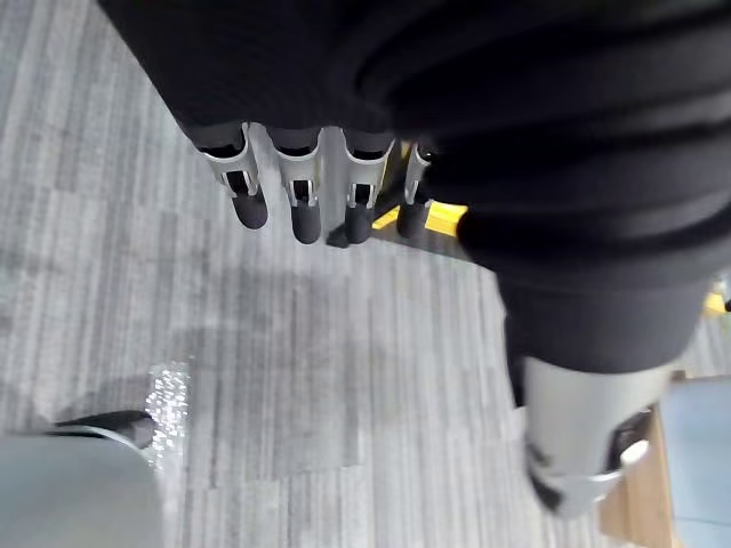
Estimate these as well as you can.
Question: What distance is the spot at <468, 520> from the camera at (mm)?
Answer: Looks like 823 millimeters.

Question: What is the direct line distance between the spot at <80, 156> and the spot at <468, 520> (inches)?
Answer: ~41.9 inches

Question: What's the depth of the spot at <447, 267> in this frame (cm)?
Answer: Depth: 90.2 centimeters.

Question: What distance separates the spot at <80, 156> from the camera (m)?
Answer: Roughly 0.537 meters.

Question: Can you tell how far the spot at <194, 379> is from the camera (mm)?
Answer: Its depth is about 568 millimeters.

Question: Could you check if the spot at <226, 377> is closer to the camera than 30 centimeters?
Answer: no

